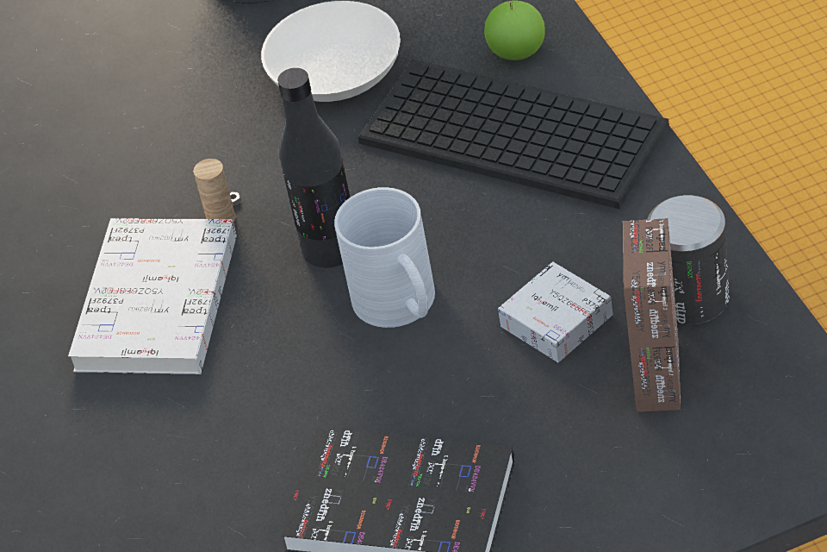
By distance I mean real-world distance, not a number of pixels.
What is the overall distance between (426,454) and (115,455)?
30.8 centimetres

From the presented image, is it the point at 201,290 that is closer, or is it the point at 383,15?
the point at 201,290

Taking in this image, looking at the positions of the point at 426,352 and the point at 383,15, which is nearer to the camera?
the point at 426,352

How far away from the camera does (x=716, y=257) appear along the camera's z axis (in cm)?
237.4

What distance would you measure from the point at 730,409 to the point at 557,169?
0.359 meters

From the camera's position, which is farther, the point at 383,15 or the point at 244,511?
the point at 383,15

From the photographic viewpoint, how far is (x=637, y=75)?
12.858 feet

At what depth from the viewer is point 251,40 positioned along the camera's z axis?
2813 mm

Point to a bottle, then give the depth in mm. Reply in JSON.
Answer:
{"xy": [311, 171], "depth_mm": 2454}

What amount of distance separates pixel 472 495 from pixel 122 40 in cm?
81.7

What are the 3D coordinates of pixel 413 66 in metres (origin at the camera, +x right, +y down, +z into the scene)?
(0.000, -0.226, 2.720)

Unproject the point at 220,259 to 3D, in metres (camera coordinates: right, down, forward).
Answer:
(-0.196, -0.017, 2.546)

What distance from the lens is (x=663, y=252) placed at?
2.266 meters

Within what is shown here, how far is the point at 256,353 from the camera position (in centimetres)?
248.2

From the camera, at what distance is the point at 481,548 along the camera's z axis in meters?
2.249

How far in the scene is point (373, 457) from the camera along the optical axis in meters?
2.339

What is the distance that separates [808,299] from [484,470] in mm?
1339

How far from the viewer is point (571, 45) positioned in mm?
2736

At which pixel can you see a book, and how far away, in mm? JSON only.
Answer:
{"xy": [153, 296], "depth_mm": 2522}
